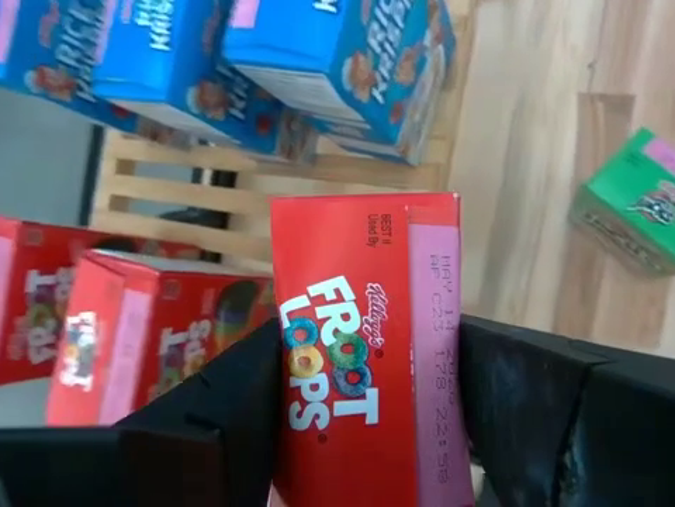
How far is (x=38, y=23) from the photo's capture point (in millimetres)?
205

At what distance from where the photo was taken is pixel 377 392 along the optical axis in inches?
3.40

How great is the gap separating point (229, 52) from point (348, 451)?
0.424 ft

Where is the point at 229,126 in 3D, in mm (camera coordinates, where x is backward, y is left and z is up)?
(-197, 47, 55)

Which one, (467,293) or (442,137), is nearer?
(442,137)

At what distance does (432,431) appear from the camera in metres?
0.086

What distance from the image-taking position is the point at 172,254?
271mm

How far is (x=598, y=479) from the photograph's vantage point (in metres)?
0.055

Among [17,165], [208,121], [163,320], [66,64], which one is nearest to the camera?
[163,320]

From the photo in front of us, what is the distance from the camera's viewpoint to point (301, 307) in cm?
9.0

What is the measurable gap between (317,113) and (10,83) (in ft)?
0.469

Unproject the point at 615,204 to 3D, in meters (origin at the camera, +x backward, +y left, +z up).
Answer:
(-0.265, -0.159, 0.028)

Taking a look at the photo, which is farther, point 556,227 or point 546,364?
point 556,227

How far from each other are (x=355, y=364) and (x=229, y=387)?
28mm

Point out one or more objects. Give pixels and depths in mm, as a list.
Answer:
- pink label [433, 324]: 90 mm
- red cereal box [353, 351]: 88 mm

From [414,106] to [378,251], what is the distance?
0.468ft

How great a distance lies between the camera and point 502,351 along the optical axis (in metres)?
0.078

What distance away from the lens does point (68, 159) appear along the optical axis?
160.8 cm
